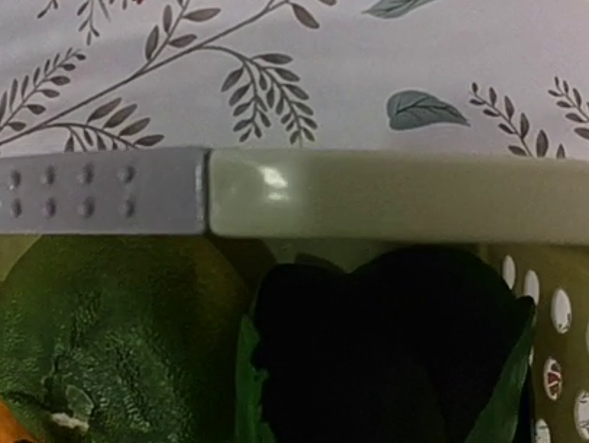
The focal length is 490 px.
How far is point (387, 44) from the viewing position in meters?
0.132

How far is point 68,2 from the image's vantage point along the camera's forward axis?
143 millimetres

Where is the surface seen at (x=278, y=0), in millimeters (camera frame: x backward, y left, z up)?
(-134, 6, 64)

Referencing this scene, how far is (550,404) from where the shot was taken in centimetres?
8.6

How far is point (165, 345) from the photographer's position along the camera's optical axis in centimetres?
9.8

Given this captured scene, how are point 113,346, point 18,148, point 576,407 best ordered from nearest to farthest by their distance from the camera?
point 576,407
point 113,346
point 18,148

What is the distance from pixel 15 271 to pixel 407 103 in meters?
0.113

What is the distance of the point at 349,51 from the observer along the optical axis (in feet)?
0.439

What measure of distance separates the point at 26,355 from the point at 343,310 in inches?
3.06

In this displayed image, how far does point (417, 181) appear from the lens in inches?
2.22

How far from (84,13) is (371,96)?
9.7 centimetres

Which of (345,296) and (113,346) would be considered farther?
(345,296)

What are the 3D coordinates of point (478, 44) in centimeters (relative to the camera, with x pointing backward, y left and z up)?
(-12.8, -5.2, 5.2)

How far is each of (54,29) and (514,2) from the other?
0.146 m

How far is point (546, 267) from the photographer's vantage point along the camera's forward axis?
3.52 inches

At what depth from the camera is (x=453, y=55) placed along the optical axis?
0.130 meters

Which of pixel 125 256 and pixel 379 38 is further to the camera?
pixel 379 38

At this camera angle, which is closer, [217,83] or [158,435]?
[158,435]

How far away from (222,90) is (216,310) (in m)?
0.067

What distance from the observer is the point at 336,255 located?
0.454 feet

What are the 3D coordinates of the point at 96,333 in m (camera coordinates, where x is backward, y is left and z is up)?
(-0.097, 0.042, -0.023)

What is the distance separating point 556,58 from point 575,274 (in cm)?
8.1

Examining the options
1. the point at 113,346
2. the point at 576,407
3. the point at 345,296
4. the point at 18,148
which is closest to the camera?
the point at 576,407
